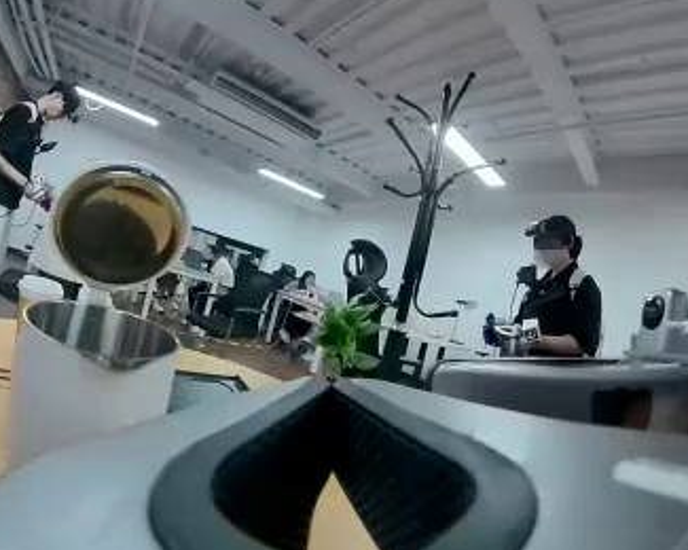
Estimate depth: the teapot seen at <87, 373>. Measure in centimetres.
16.5 cm
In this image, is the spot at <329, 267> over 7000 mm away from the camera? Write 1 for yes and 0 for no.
0
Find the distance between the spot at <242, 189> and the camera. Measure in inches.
181.0 in
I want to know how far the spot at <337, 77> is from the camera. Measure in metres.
2.480 m
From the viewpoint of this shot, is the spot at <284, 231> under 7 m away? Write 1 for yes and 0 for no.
1
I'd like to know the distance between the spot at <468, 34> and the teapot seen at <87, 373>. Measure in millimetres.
2674 mm
